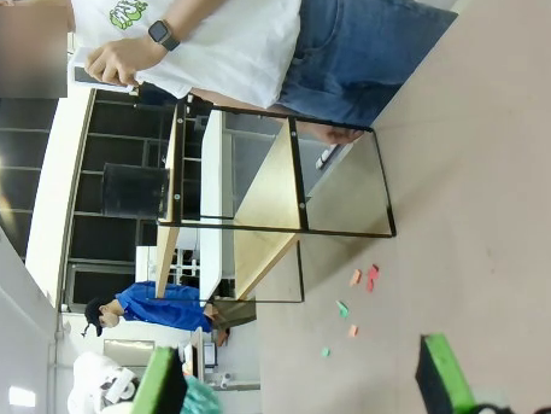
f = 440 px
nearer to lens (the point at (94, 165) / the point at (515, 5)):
point at (515, 5)
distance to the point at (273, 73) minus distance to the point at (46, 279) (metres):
-4.22
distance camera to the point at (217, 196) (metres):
2.11
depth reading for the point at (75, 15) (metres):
0.68
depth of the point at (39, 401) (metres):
4.26
